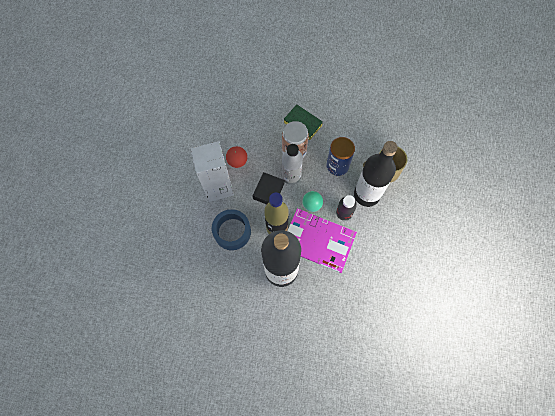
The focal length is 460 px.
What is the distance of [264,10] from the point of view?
1.503 metres

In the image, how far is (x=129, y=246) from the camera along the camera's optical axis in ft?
4.098

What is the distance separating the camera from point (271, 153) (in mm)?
1334

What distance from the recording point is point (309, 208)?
48.69 inches

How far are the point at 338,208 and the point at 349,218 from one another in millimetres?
55

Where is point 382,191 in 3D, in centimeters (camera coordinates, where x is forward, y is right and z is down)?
(117.5, 27.1, -4.3)

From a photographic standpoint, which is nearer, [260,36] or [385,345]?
[385,345]

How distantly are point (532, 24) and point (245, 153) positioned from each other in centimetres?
105.1

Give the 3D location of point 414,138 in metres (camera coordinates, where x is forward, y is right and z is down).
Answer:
(1.345, 0.407, -0.207)

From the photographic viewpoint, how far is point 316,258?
4.013 feet

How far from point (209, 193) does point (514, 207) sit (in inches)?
33.37

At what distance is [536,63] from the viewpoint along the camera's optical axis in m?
1.425

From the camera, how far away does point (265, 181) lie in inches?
50.12

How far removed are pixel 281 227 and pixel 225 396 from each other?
0.430m

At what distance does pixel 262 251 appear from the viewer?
0.997 metres

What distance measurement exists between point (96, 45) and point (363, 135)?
2.965ft

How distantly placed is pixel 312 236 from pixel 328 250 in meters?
0.057

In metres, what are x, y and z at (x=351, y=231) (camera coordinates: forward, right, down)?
(1.246, 0.202, 0.063)

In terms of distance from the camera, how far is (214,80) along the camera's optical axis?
4.647 ft
